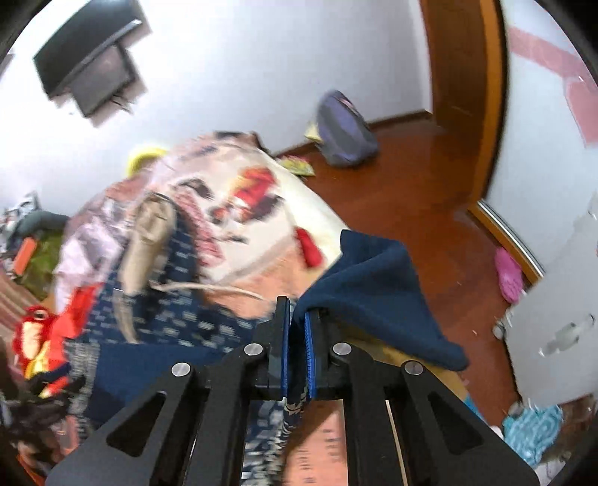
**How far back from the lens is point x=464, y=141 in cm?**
Its depth is about 120.1 centimeters.

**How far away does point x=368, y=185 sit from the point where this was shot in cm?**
111.8 centimeters or so.

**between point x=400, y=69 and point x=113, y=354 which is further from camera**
Point x=400, y=69 sits farther back.

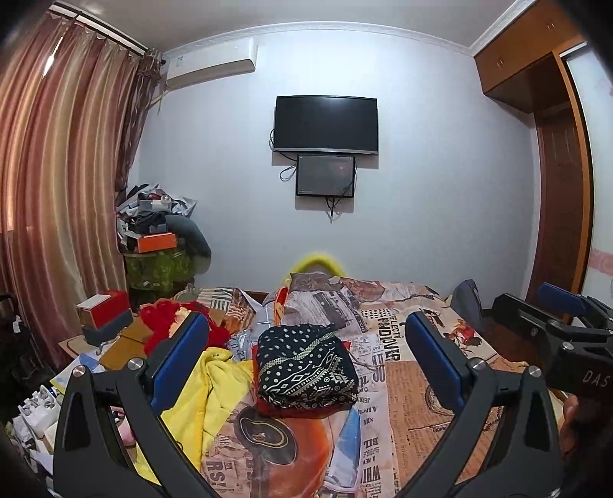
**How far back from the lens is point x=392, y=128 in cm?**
Its depth is about 149.1 centimeters.

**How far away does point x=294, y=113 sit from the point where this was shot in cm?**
147.0 centimeters or so.

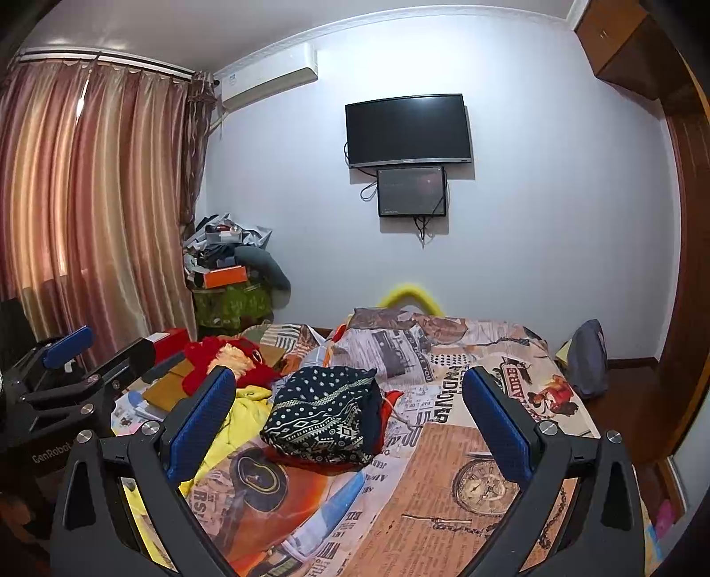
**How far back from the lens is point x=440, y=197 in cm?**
Its depth is about 138.0 centimeters.

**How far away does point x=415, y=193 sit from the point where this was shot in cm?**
142.4 centimeters or so.

